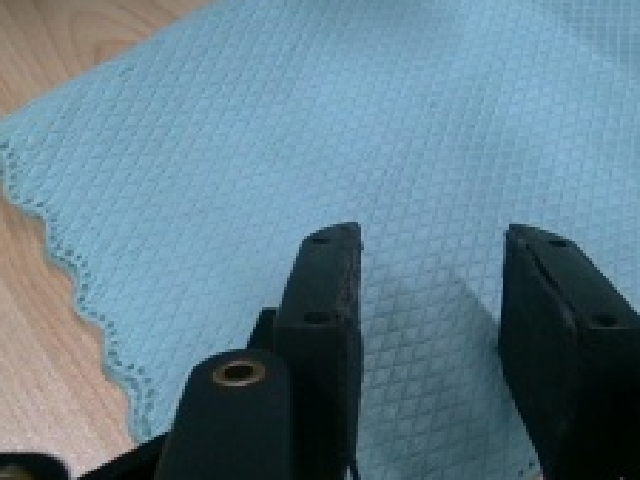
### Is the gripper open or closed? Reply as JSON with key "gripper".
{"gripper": "open"}

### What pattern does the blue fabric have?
It has a diamond-shaped grid texture.

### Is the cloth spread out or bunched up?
The cloth is spread out.

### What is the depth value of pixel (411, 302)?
103 millimetres.

